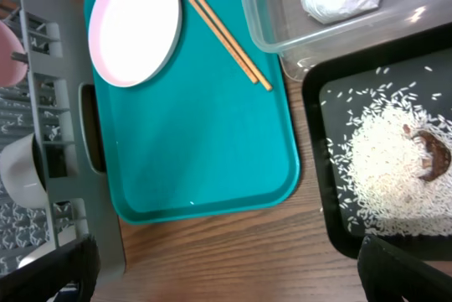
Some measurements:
The black tray located at (432, 247): nearer than 3.9 inches to the end effector's fingertips? Format: JSON
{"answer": false}
Does the teal tray located at (201, 149) appear on the left or right relative to the tool tip? Format: JSON
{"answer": "left"}
How far in front of the end effector tip, along its axis, is the teal tray located at (201, 149) (inches)? Round it. Format: JSON
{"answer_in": 10}
